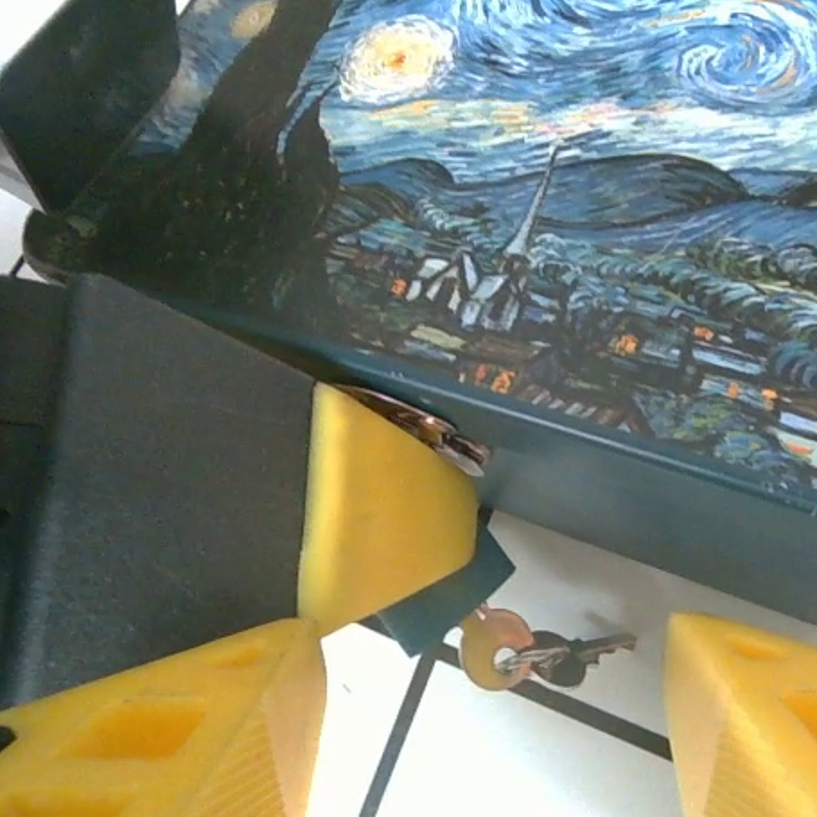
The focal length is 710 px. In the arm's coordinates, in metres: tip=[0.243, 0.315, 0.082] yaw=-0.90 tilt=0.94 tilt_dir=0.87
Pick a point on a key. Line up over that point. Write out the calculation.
Key: at (600, 645)
Going straight down, the gripper lands at: (576, 687)
Error right in the picture ≈ 0.005 m
Error up in the picture ≈ 0.008 m
Picture right, in the arm's axes = (cos(yaw), sin(yaw)) = (cos(-0.90), sin(-0.90)) = (0.622, -0.783)
Picture up, in the arm's axes = (-sin(yaw), cos(yaw)) = (0.783, 0.622)
Move = error right * picture right + error up * picture up = 0.005 * (0.622, -0.783) + 0.008 * (0.783, 0.622) = (0.009, 0.001) m
Target = tip + move = (0.243, 0.315) + (0.009, 0.001) = (0.252, 0.316) m
Distance to move = sqrt(0.009^2 + 0.001^2) = 0.009 m
Lined up before moving (within 0.02 m)? 0.009 < 0.02, so yes
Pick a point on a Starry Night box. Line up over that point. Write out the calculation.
Starry Night box: at (658, 261)
Going straight down, the gripper lands at: (576, 687)
Error right in the picture ≈ 0.027 m
Error up in the picture ≈ 0.054 m
Picture right, in the arm's axes = (cos(yaw), sin(yaw)) = (cos(-0.90), sin(-0.90)) = (0.622, -0.783)
Picture up, in the arm's axes = (-sin(yaw), cos(yaw)) = (0.783, 0.622)
Move = error right * picture right + error up * picture up = 0.027 * (0.622, -0.783) + 0.054 * (0.783, 0.622) = (0.059, 0.012) m
Target = tip + move = (0.243, 0.315) + (0.059, 0.012) = (0.302, 0.327) m
Distance to move = sqrt(0.059^2 + 0.012^2) = 0.060 m
Lined up before moving (within 0.02 m)? 0.060 >= 0.02, so no
